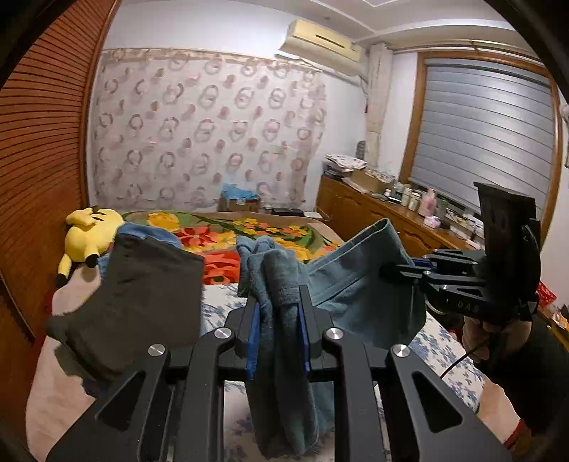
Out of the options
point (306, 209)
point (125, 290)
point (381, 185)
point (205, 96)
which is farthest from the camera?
point (306, 209)

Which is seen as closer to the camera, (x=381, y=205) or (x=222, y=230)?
(x=222, y=230)

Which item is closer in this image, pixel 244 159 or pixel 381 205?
pixel 381 205

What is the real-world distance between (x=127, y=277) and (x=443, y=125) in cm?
219.5

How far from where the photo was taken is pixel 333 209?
6.902ft

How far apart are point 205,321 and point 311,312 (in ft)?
0.91

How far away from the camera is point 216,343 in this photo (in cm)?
6.8

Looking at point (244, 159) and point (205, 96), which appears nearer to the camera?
point (205, 96)

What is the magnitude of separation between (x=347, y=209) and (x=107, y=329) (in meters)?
1.99

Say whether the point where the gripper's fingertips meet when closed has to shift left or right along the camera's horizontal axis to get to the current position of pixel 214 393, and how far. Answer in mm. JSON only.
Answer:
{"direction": "left", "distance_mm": 17}

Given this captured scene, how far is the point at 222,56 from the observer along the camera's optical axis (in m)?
1.33

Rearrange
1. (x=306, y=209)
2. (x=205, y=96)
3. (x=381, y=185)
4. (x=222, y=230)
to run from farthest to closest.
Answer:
(x=306, y=209) → (x=381, y=185) → (x=205, y=96) → (x=222, y=230)

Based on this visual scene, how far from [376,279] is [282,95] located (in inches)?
79.83

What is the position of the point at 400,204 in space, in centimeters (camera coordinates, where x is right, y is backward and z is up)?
(105.8, -169.3, 30.3)

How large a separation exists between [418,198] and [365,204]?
0.48 metres

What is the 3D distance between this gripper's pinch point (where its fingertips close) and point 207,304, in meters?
0.26

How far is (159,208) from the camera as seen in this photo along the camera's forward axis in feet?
5.80

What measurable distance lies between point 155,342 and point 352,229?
190.5 cm

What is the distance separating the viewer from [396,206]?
5.224ft

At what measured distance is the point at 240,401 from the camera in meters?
0.21

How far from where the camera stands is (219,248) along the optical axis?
99.5 cm

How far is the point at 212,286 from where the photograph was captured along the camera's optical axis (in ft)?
1.26

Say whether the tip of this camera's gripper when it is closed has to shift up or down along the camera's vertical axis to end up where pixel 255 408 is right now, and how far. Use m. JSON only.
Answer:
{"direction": "down", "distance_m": 0.053}

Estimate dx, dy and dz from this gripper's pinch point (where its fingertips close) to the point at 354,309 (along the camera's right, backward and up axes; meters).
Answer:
(0.056, -0.019, -0.016)

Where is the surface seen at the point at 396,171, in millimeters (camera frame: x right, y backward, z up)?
(1128, -1816, 654)

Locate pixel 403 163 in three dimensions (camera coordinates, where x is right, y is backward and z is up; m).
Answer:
(1.159, -1.723, 0.705)

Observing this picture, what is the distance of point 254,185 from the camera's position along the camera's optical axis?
2.01 m
